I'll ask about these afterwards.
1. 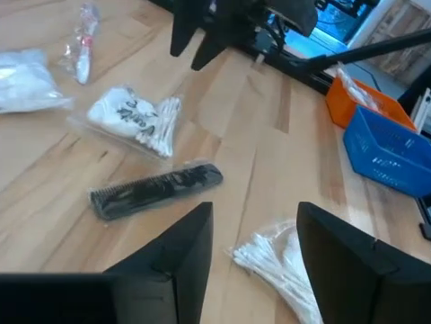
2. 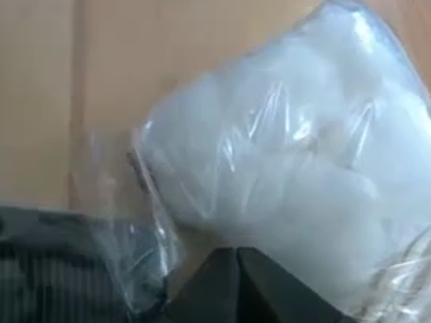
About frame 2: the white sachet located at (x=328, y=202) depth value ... 5 inches
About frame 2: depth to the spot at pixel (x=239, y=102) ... 5 inches
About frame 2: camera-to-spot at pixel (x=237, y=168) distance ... 5 inches
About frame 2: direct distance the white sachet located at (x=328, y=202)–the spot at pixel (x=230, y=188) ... 1 inch
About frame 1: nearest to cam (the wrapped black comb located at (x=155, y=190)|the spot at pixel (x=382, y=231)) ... the wrapped black comb located at (x=155, y=190)
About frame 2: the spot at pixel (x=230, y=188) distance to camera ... 5 inches
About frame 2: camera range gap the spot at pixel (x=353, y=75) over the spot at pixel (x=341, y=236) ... 1 inch
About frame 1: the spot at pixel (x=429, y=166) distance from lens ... 18 inches
